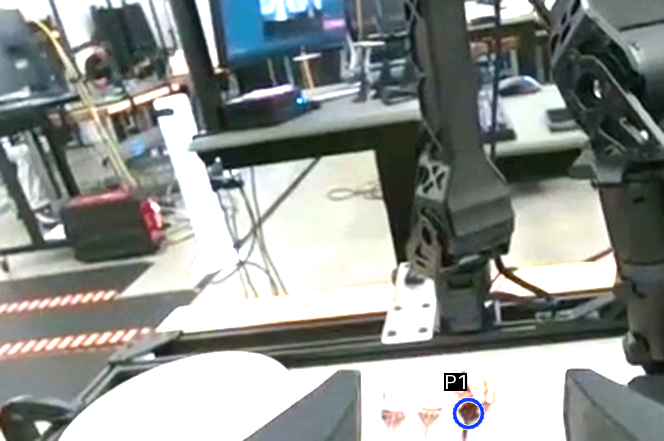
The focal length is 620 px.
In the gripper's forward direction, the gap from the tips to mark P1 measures 339 millimetres.
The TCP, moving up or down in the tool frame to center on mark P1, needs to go 208 millimetres down.
